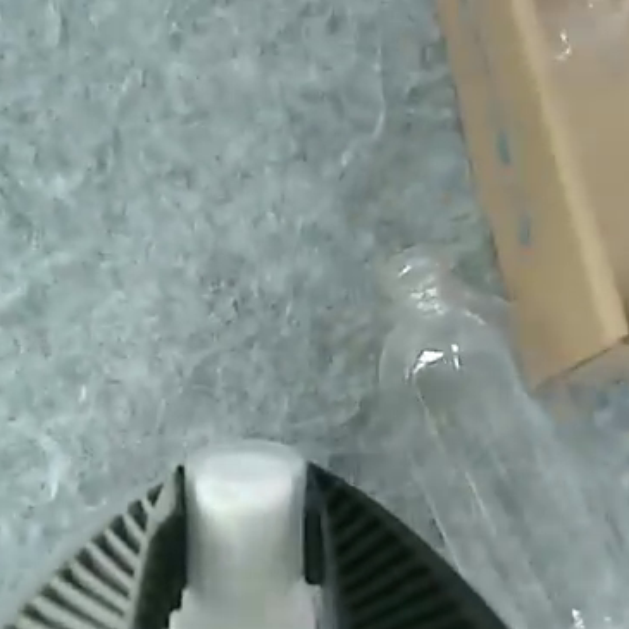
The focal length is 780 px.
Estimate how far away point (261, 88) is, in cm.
25.0
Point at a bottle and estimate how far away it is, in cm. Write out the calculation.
Pixel: (528, 540)
Opposite edges: (434, 517), (558, 440)
Size in pixels = √((558 − 434)² + (517 − 440)²) = 146 px
True size ≈ 4.1 cm
Distance = focal length × true size / size in pixels = 780 × 4.1 / 146 = 21.9 cm
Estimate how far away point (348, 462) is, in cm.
21.6
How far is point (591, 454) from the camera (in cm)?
21.6
